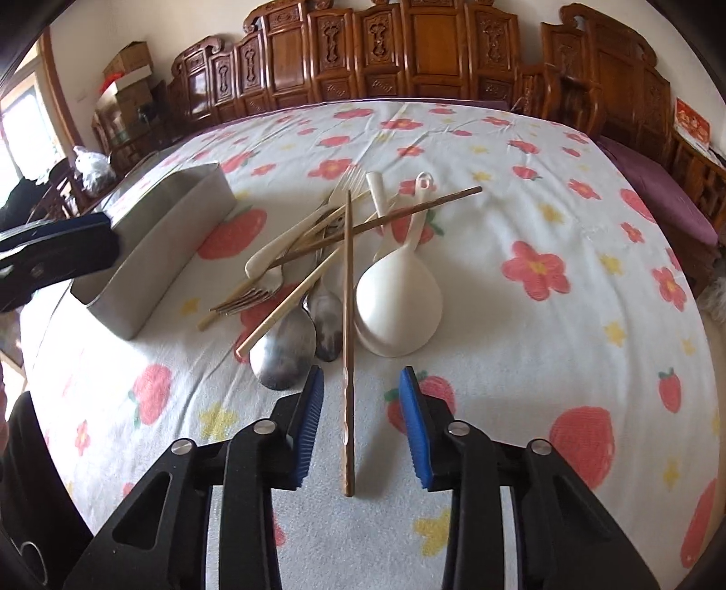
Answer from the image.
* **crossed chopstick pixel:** (x=386, y=218)
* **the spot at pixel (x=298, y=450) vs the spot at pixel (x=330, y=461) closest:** spot at pixel (x=298, y=450)
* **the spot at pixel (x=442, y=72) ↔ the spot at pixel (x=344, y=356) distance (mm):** 1231
